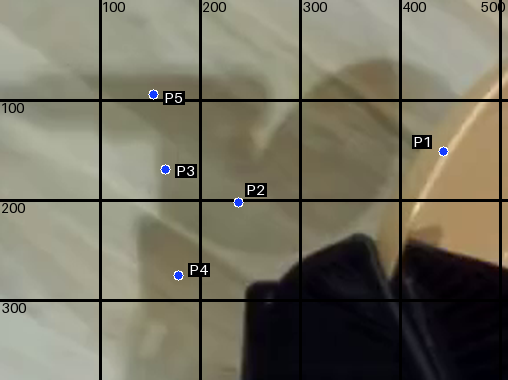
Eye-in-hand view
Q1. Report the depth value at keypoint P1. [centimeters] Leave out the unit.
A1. 18.9

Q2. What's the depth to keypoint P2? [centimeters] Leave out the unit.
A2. 41.2

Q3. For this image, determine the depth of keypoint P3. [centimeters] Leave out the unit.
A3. 40.4

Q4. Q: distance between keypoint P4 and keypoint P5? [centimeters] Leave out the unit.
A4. 11.4

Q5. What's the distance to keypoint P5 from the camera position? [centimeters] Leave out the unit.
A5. 40.2

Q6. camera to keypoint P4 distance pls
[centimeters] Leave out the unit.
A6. 40.6

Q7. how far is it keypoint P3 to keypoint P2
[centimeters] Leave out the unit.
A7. 5.1

